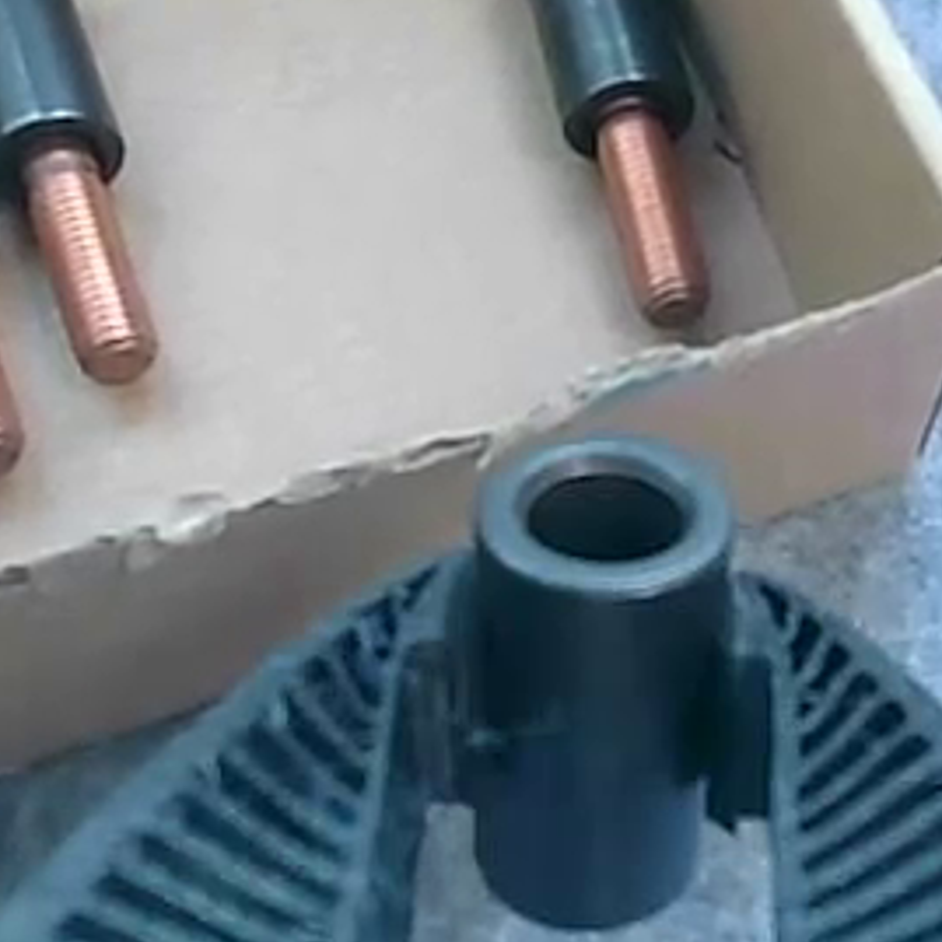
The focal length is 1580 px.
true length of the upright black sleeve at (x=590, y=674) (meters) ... 0.04
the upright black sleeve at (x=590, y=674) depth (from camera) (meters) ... 0.11
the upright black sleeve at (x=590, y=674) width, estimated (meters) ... 0.02
